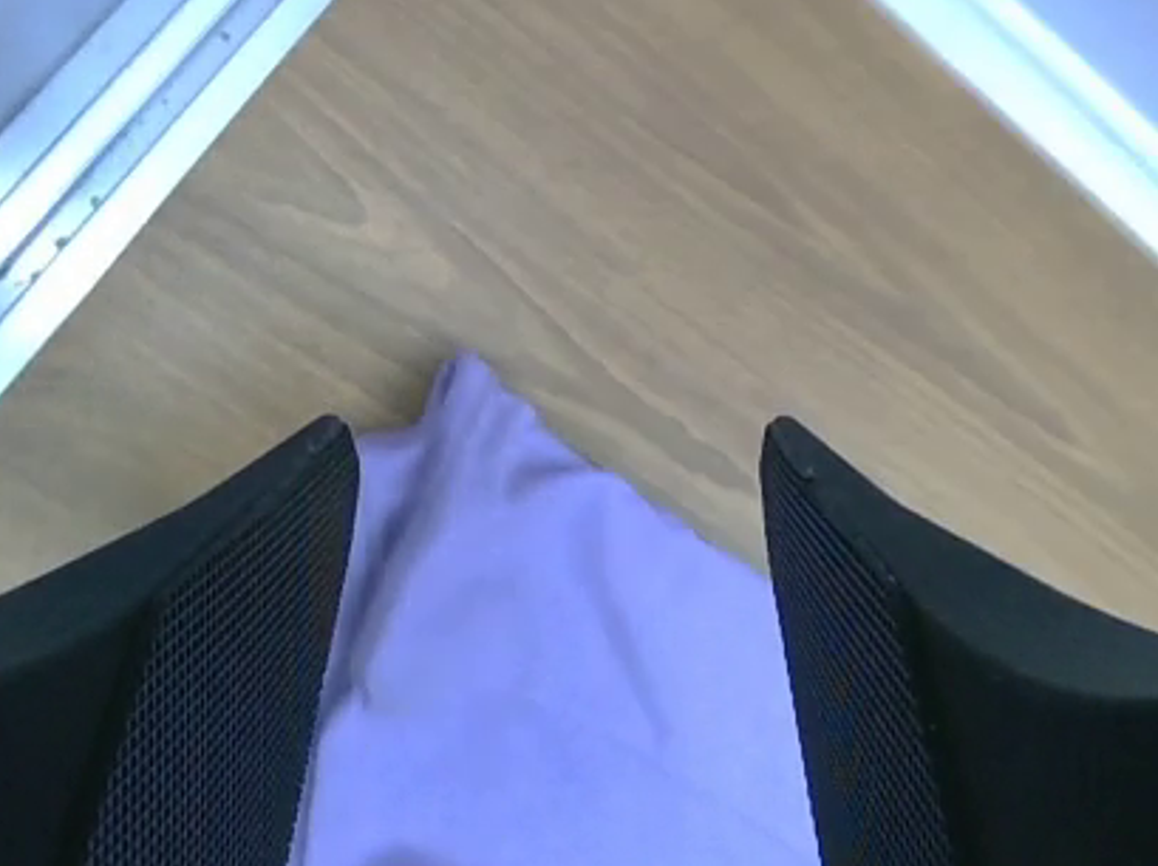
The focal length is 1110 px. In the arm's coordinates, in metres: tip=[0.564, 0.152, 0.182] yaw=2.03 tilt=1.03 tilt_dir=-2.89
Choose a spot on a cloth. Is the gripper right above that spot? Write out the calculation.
Cloth: pixel (556, 779)
Going straight down, the gripper lands at: (395, 444)
Gap right in the image ≈ 0.045 m
Gap up in the image ≈ -0.089 m
Image right, in the arm's axes = (cos(yaw), sin(yaw)) = (cos(2.03), sin(2.03)) = (-0.443, 0.896)
Image up, in the arm's axes = (-sin(yaw), cos(yaw)) = (-0.896, -0.443)
Move = gap right × image right + gap up × image up = 0.045 × (-0.443, 0.896) + (-0.089) × (-0.896, -0.443) = (0.060, 0.080) m
New position = tip + move = (0.564, 0.152) + (0.060, 0.080) = (0.624, 0.232) m
Distance to move = √(0.060² + 0.080²) = 0.100 m
Lined up (within 0.02 m)? 0.100 ≥ 0.02, so no
